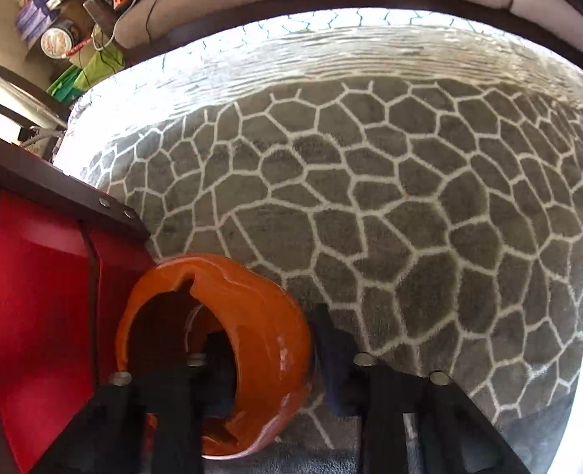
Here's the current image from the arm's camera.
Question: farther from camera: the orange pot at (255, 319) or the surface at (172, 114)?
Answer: the surface at (172, 114)

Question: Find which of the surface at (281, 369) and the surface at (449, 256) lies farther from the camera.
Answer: the surface at (449, 256)

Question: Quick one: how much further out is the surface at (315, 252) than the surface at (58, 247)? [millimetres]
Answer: about 54 millimeters

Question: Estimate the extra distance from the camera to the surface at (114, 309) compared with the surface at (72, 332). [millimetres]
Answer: about 27 millimeters

